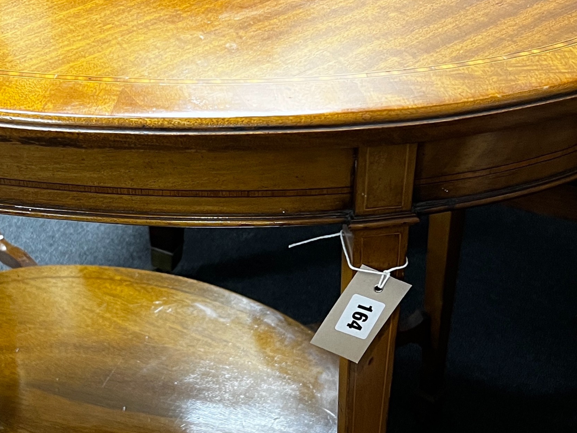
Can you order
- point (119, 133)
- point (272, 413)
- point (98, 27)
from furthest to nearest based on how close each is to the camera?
point (272, 413), point (98, 27), point (119, 133)

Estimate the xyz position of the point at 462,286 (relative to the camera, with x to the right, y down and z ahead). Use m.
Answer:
(0.28, 0.12, 1.64)

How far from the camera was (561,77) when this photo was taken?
65cm

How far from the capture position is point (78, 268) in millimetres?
1390

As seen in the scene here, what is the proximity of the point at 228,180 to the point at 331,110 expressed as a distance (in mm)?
85

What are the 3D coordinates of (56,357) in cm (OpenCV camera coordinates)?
(-30, 18, 121)

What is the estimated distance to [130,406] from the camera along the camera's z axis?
1139 mm

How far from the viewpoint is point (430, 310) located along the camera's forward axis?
129 cm

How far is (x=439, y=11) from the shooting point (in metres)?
0.73

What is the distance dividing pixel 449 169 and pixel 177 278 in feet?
2.45

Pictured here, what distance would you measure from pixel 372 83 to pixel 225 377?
64 centimetres

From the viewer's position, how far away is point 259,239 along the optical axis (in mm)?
1757

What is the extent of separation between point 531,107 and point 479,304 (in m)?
1.01

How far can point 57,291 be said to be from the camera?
1334 millimetres

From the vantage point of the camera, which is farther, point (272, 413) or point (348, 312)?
point (272, 413)

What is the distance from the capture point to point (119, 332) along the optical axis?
1.26 m

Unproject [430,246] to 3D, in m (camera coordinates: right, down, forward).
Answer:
(0.17, 0.04, 1.24)

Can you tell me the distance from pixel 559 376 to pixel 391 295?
0.87 meters

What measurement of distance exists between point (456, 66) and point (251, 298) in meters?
0.88

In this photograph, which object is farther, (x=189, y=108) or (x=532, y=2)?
(x=532, y=2)

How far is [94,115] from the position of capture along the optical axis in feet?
1.93

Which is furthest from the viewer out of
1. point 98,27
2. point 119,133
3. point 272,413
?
point 272,413
